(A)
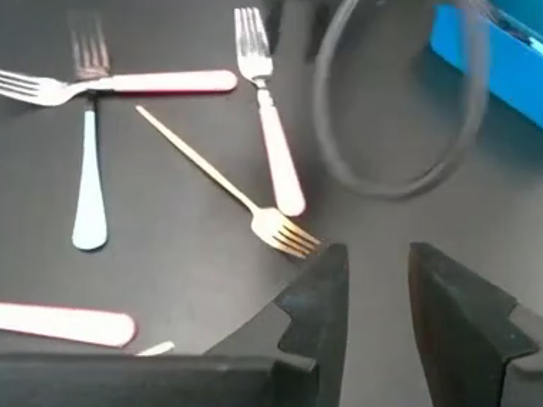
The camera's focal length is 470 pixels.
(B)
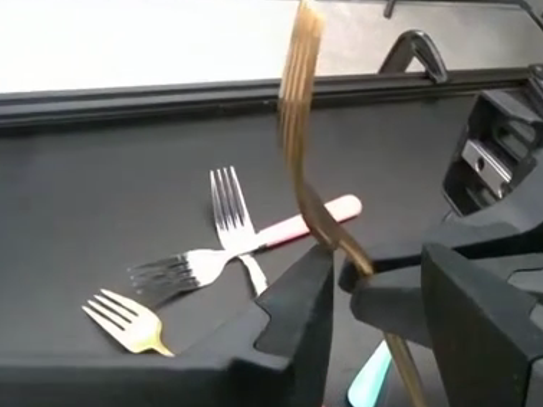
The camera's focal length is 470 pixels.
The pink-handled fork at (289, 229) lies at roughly 36 cm from the camera.
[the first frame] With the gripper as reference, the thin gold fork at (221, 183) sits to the left.
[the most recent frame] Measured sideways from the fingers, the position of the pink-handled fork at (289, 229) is 4 cm left.
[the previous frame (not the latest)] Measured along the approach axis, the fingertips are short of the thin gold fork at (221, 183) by 23 cm.
